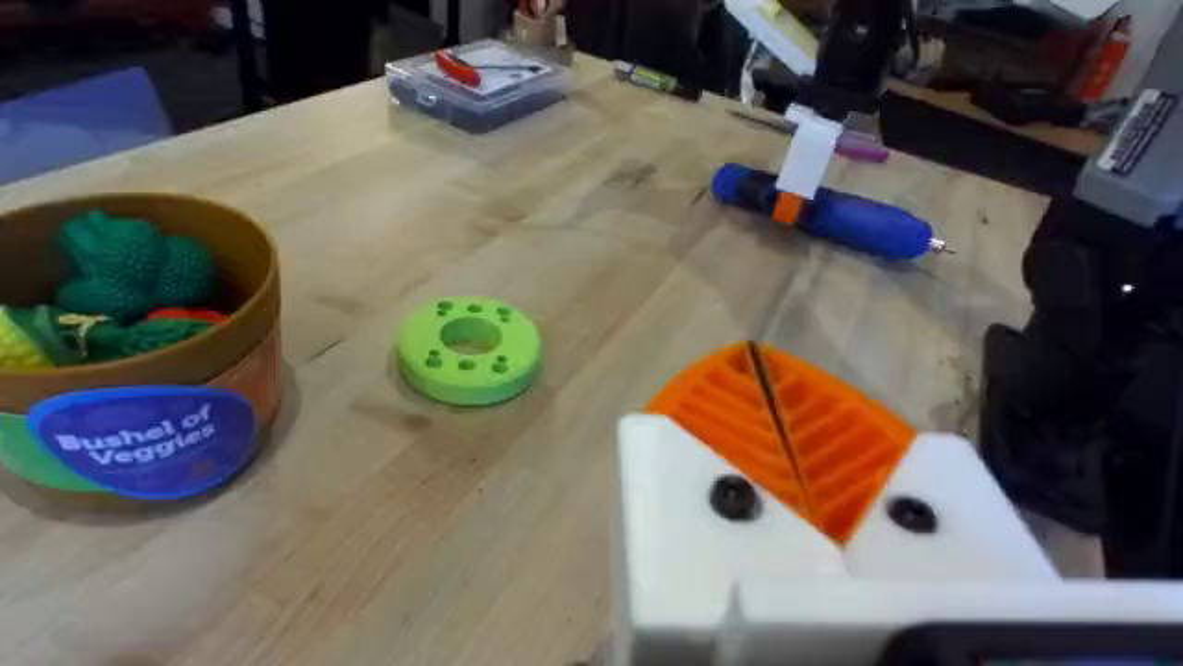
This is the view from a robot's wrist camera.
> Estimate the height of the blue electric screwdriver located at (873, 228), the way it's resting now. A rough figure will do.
37 millimeters
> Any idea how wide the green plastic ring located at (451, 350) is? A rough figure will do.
86 millimeters
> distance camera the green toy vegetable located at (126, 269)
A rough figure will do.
308 millimeters
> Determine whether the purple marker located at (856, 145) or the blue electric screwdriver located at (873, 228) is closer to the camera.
the blue electric screwdriver
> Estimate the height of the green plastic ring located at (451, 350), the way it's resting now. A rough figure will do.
20 millimeters
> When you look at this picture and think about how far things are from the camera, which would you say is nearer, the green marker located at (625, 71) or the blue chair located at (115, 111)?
the green marker
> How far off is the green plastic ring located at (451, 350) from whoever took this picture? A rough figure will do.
398 millimeters
